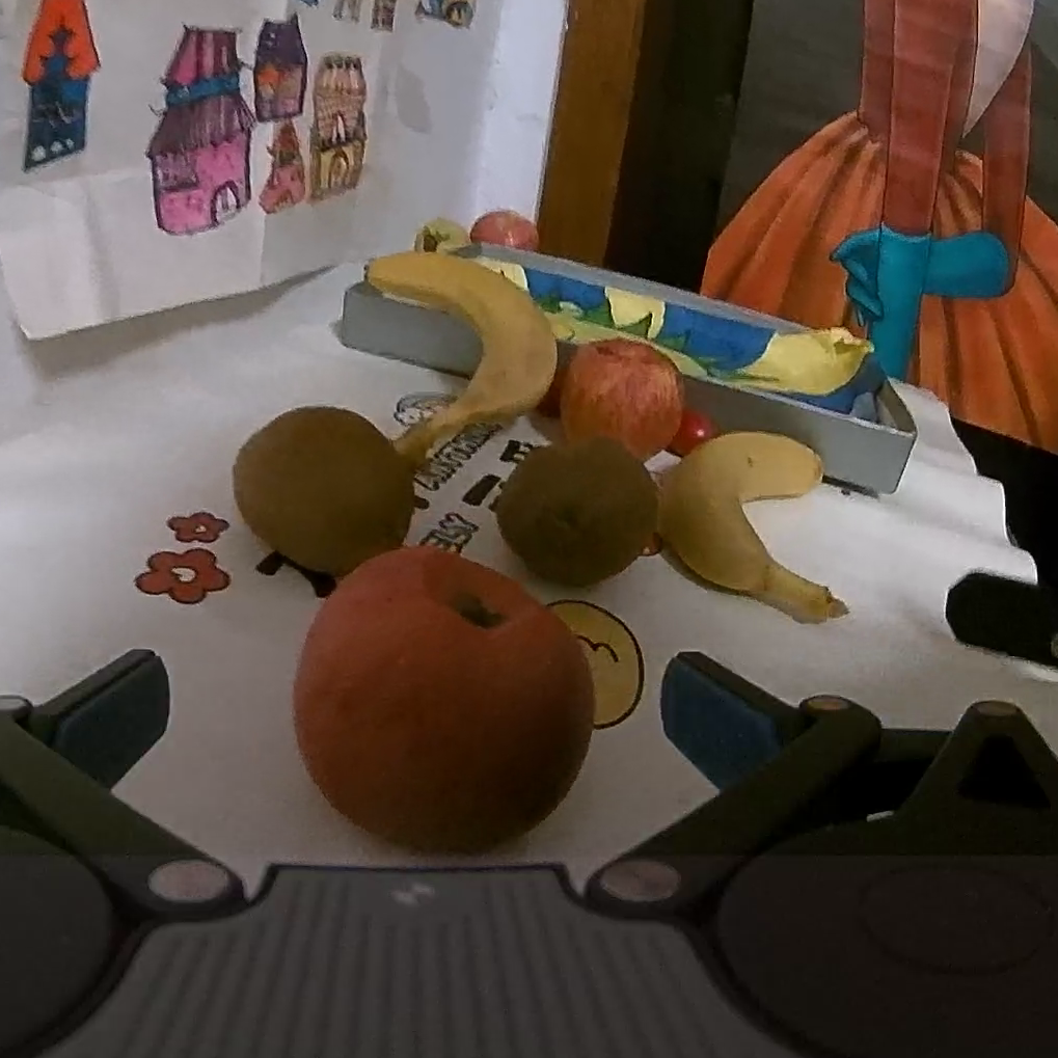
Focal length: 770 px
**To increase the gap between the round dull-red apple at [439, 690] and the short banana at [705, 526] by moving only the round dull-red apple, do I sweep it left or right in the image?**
left

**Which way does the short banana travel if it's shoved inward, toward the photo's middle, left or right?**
left

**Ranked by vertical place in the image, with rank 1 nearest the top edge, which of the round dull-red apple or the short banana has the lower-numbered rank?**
the short banana

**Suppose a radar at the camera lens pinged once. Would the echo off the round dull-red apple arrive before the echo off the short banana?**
yes

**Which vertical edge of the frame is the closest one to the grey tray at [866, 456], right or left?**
right

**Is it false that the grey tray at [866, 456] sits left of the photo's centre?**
yes

